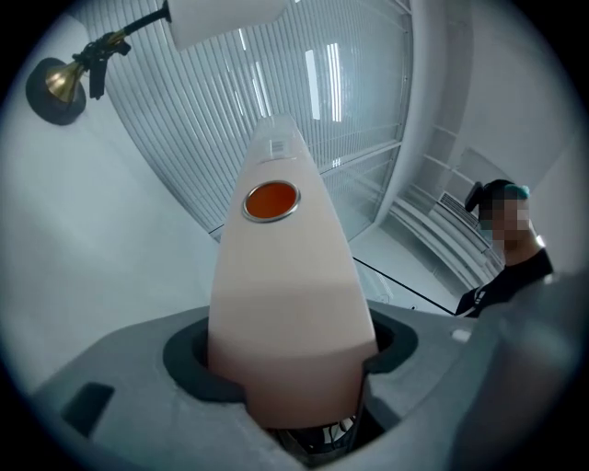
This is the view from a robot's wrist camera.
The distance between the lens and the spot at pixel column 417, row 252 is 1.7 m.
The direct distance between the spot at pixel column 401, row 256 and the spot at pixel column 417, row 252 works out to 0.3 m.
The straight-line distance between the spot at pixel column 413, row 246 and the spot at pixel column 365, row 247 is 0.9 m.
